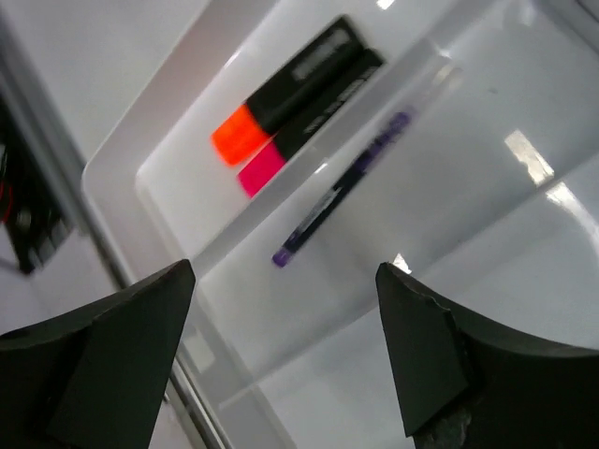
**Do I correct left or right to get aligned with the pen at (342, 192)?**
right

**What's the z-distance of the pen at (342, 192) from the camera?**
19.9cm

